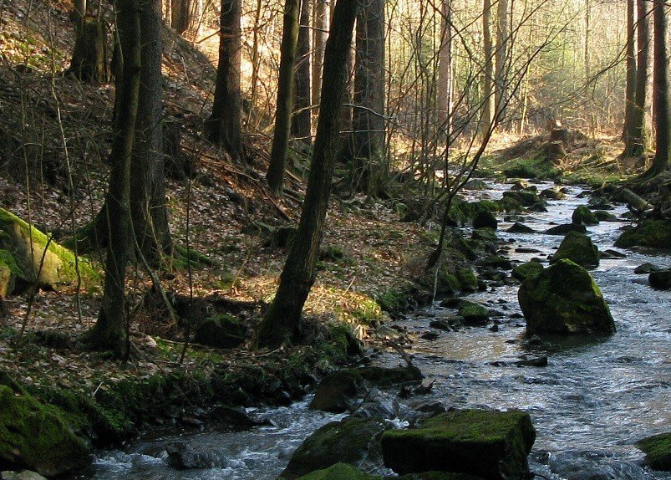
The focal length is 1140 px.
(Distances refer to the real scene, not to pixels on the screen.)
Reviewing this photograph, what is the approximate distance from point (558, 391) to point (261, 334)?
10.3ft

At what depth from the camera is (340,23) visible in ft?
35.8

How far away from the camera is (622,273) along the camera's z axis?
18442mm

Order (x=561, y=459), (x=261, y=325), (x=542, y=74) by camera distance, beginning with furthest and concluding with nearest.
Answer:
(x=542, y=74)
(x=261, y=325)
(x=561, y=459)

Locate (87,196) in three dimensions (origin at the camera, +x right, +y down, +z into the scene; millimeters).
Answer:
(-3361, -577, 15504)

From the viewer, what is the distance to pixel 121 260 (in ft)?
35.2

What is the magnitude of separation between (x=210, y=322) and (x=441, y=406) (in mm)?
2704

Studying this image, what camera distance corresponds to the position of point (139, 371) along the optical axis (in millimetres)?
10738

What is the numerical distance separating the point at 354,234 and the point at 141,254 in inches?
283

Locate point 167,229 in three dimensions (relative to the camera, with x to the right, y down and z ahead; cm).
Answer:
(-199, -12, 1354)

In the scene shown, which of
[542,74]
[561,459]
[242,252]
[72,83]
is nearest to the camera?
[561,459]

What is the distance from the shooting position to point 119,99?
34.6 feet

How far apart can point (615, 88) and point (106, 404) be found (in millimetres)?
63539

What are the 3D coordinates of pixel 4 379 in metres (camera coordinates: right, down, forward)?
(-2.80, 1.18, 9.64)

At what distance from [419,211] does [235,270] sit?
21.3ft

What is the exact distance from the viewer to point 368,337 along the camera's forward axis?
1345cm

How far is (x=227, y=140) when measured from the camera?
59.3 feet

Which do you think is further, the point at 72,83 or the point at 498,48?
the point at 72,83

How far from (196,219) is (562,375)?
5.72 metres

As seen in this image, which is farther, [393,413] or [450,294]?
[450,294]

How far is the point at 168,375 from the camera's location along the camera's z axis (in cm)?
1080

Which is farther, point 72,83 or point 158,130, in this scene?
point 72,83

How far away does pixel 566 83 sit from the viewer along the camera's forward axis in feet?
210
